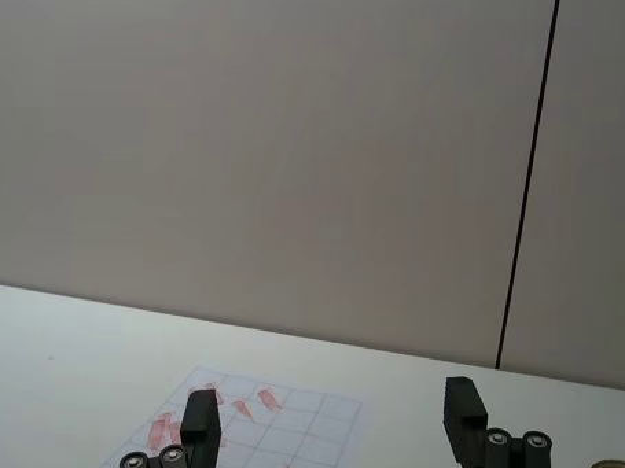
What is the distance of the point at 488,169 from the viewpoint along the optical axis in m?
0.554

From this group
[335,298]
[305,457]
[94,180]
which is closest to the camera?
[305,457]

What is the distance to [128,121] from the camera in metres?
0.657

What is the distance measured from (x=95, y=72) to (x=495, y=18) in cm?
44.8

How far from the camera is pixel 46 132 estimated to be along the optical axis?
0.695 meters

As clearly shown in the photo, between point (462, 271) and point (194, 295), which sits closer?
point (462, 271)

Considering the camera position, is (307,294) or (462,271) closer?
(462,271)

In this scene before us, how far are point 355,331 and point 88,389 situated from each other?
0.309 meters

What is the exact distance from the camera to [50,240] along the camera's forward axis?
75.2 centimetres

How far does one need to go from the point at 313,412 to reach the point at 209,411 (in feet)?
1.357

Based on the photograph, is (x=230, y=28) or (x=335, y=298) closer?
(x=230, y=28)

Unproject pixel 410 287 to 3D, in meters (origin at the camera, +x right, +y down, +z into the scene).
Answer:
(0.112, 0.062, 0.621)

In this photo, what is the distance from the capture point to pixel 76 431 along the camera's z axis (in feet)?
1.691

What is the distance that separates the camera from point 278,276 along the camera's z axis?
2.189ft

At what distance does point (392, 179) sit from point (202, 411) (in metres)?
0.460

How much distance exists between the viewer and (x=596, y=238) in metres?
0.543

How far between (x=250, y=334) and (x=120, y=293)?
0.203m

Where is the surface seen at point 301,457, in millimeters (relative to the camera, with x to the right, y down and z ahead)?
(-10, 207, 489)

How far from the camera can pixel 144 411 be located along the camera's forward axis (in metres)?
0.543

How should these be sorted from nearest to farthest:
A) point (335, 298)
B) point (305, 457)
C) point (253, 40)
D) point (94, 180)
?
point (305, 457) < point (253, 40) < point (335, 298) < point (94, 180)

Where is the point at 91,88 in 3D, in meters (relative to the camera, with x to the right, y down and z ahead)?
(-0.265, -0.174, 0.656)

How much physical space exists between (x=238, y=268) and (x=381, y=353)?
0.674ft

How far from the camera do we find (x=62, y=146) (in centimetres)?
69.5
